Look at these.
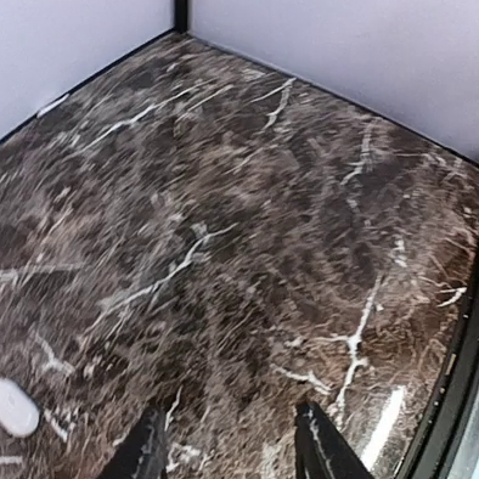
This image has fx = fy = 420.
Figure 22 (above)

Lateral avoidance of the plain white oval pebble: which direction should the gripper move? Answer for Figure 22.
right
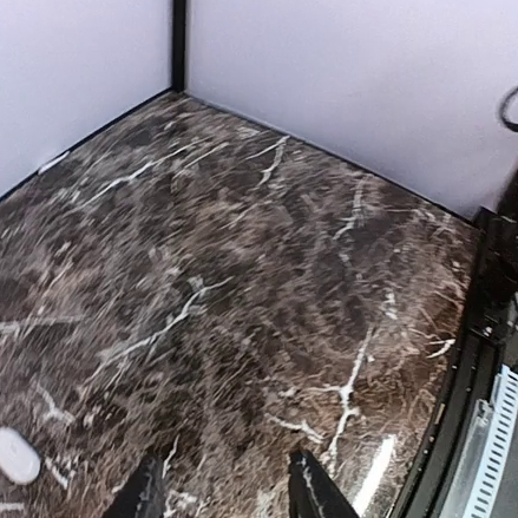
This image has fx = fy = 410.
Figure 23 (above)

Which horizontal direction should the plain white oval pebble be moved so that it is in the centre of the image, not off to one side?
right
